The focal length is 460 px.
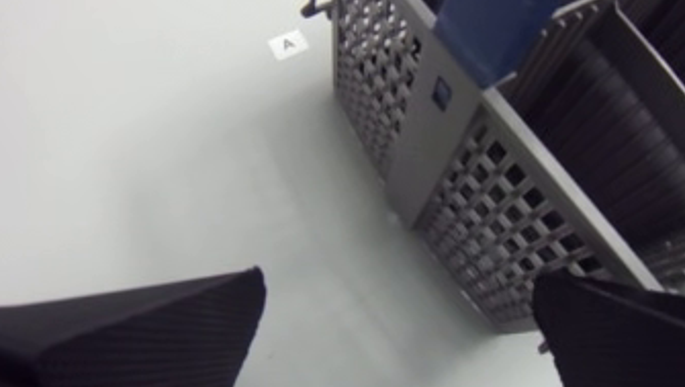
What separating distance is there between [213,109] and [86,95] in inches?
3.07

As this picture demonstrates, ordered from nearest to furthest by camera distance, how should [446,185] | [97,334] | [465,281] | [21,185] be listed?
1. [97,334]
2. [446,185]
3. [465,281]
4. [21,185]

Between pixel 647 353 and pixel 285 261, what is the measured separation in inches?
6.15

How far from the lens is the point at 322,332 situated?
0.612 feet

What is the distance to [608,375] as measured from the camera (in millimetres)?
69

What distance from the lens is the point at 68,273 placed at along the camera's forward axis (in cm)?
19.1

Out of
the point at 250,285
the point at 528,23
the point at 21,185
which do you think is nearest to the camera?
the point at 528,23

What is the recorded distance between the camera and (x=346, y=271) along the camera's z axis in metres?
0.195

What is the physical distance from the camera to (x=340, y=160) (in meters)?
0.212

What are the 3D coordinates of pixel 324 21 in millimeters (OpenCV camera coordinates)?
(-11, -92, 238)

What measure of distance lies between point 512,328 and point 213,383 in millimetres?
126

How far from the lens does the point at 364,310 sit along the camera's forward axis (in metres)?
0.190

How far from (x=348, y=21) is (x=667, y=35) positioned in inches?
5.01

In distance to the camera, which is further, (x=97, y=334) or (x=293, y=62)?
(x=293, y=62)

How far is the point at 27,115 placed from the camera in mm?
218

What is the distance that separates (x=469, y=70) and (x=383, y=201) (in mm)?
116

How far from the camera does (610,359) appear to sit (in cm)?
6.8

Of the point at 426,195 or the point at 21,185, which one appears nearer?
the point at 426,195

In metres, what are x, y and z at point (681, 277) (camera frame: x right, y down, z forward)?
(0.079, 0.021, 0.087)

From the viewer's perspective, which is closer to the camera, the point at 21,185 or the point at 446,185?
the point at 446,185

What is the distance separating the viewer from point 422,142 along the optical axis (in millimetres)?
132

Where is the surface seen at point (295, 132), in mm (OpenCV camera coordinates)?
(-22, -29, 216)

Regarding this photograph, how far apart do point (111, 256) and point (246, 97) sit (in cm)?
10.1
